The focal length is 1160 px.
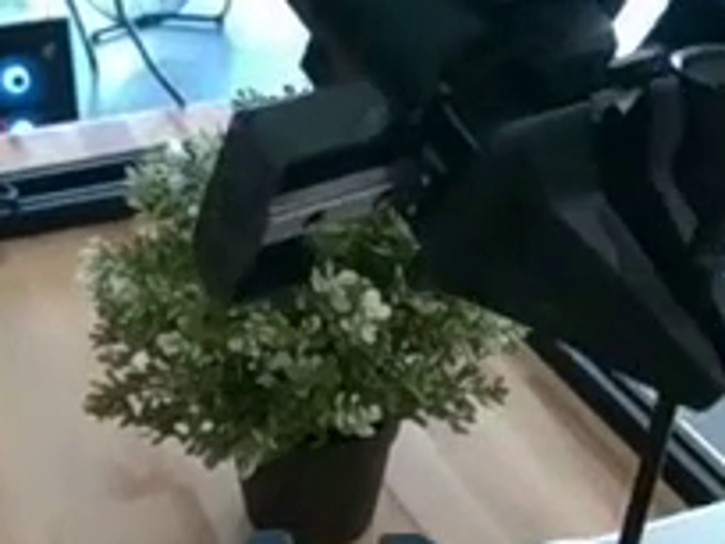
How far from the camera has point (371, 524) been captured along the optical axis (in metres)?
0.57

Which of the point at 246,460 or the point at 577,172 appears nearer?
the point at 577,172

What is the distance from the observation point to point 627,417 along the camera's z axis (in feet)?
2.12

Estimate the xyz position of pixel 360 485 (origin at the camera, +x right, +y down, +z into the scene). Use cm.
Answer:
(-0.2, 10.0, 53.8)

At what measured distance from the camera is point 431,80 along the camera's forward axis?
0.917 feet

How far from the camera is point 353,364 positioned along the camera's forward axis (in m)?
0.45

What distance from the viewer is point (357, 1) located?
11.92 inches

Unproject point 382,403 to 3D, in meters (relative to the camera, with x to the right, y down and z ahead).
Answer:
(0.007, 0.051, 0.448)

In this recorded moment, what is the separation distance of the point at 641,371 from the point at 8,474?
412mm

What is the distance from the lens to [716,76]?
0.29 m

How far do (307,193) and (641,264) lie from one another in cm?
8.0

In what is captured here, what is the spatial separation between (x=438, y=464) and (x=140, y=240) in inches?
8.69

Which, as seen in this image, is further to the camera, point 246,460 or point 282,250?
point 246,460

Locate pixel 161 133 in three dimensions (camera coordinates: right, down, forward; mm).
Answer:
(-166, -111, 950)

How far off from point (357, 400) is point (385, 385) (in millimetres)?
14

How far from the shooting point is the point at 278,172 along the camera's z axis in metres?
0.24

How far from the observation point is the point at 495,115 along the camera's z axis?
0.922 ft

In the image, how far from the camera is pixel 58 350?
69.9cm

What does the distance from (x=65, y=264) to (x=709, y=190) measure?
580 millimetres

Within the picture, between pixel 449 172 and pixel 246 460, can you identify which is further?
pixel 246 460

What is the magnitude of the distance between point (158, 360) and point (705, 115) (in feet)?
0.83
